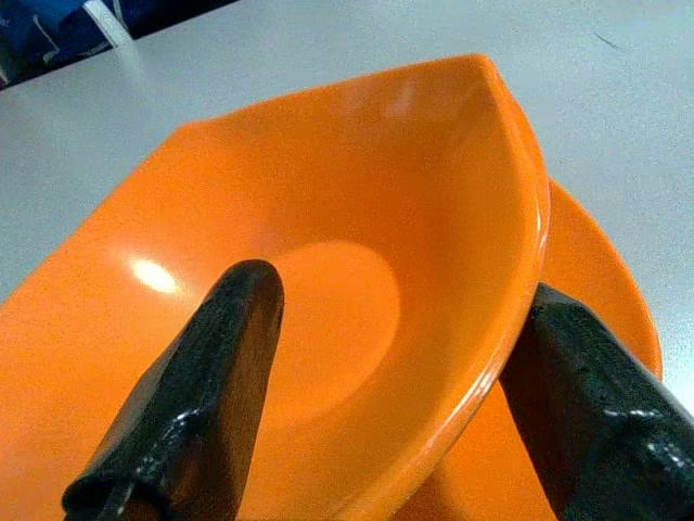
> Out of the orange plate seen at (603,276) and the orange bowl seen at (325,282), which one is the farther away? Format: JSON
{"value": "orange bowl"}
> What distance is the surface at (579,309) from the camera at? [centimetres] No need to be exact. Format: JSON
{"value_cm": 7}
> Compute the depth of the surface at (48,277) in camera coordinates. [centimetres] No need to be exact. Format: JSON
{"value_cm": 18}
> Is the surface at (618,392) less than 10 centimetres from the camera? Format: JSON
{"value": true}
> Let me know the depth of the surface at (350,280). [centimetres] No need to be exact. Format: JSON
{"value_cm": 17}
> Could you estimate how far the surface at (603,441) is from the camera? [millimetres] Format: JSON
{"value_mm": 60}
